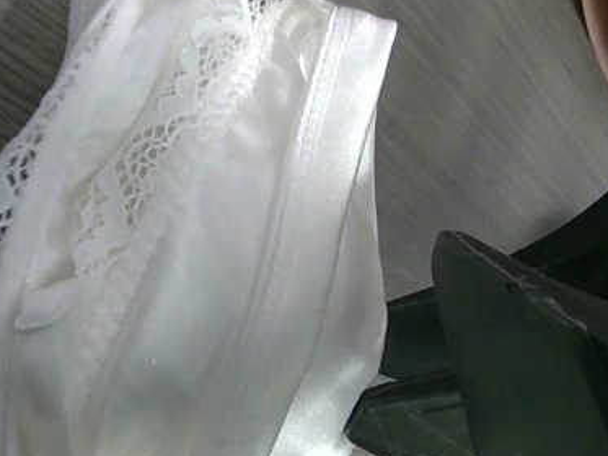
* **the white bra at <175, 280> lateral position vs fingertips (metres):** 0.013 left
